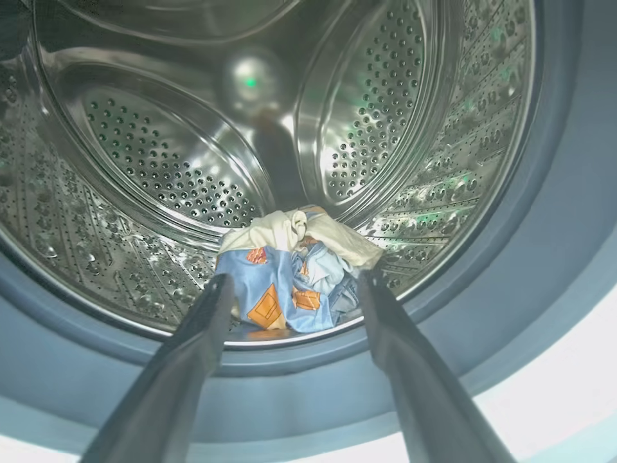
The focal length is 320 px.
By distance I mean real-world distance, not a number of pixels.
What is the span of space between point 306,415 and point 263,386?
3.5 centimetres

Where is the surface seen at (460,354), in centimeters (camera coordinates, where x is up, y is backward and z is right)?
(-6.7, -17.3, 8.3)

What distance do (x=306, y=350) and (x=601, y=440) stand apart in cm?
17.9

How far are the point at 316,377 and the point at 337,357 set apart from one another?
20 mm

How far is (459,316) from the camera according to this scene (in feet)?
0.601

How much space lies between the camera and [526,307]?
14.9cm

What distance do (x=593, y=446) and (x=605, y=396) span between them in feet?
0.118

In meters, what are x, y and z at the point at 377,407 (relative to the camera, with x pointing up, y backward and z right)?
(-0.105, -0.189, 0.041)

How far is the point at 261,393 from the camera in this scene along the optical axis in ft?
0.675

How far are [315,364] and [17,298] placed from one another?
185 millimetres

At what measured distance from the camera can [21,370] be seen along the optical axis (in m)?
0.147

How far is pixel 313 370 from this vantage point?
8.52 inches

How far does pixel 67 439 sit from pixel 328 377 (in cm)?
14.5

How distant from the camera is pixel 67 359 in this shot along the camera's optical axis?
17.4 cm

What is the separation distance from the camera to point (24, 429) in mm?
134

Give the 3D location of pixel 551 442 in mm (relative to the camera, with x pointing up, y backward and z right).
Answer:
(-125, -183, 145)

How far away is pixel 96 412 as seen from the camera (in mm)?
164

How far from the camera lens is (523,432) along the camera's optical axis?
0.581 feet
